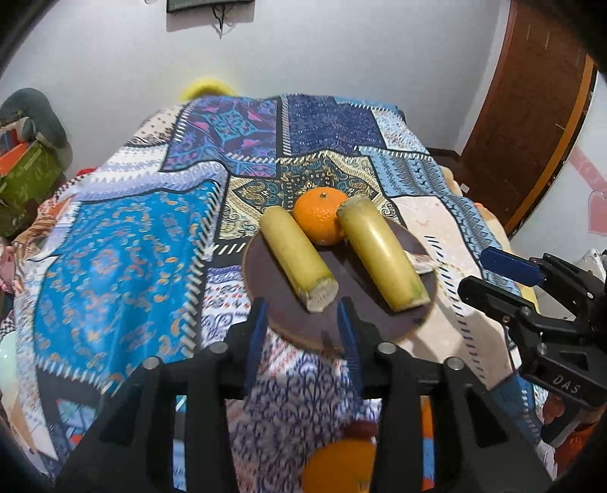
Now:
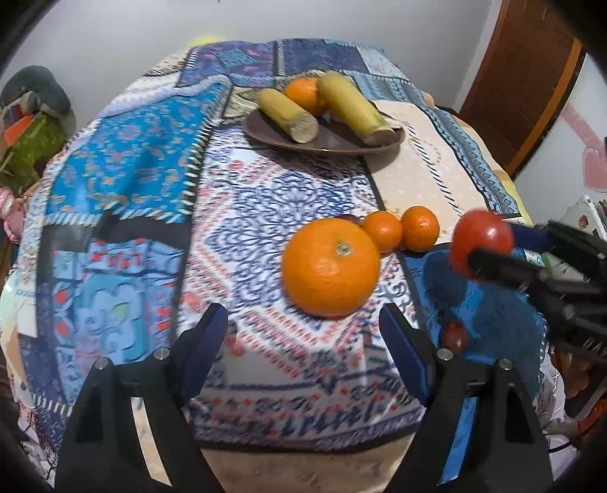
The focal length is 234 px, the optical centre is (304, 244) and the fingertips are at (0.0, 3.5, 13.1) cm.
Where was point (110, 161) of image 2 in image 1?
[90, 308]
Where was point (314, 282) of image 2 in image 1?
out of view
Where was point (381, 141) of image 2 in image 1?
[412, 309]
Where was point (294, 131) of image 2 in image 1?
[310, 302]
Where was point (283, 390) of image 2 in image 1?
out of view
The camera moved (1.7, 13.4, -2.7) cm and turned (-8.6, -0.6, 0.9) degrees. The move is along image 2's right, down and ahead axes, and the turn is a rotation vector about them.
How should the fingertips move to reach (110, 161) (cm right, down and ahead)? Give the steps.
In image 1: (90, 308)
Lens distortion: too large to triangulate
Estimated depth ≈ 18.1 cm
Right of the camera ≈ -21.5 cm
Down from the camera ≈ -9.2 cm
Offset = (right, down, depth) − fingertips = (-21.5, -9.2, 18.1) − (0.0, 3.5, 13.1) = (-21.5, -12.7, 5.0) cm
Between the fingers? no
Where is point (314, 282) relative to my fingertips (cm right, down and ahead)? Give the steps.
In image 1: out of view, so can't triangulate
Estimated depth ≈ 12.5 cm
Right of the camera = (x − centre x) × depth / focal length = (314 − 304) × 12.5 / 234 = 0.5 cm
Down from the camera = (y − centre y) × depth / focal length = (282 − 244) × 12.5 / 234 = 2.0 cm
Offset = (right, down, depth) − fingertips = (0.5, 2.0, 12.5) − (0.0, 3.5, 13.1) = (0.5, -1.5, -0.6) cm
Between the fingers? maybe
